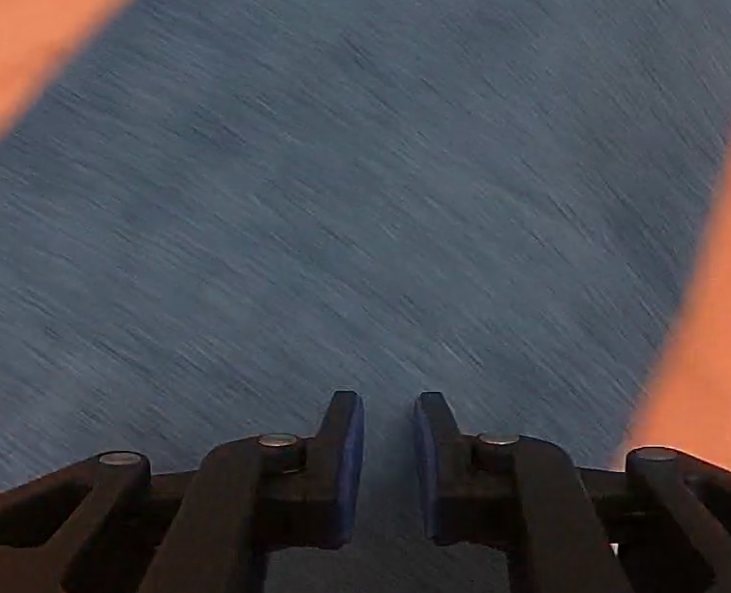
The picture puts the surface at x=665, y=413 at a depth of 0.160 meters.
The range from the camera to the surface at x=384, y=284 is 0.167 meters.
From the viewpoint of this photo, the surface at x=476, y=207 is 0.172 meters away.
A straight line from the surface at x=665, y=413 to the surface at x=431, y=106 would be 0.099 meters long.
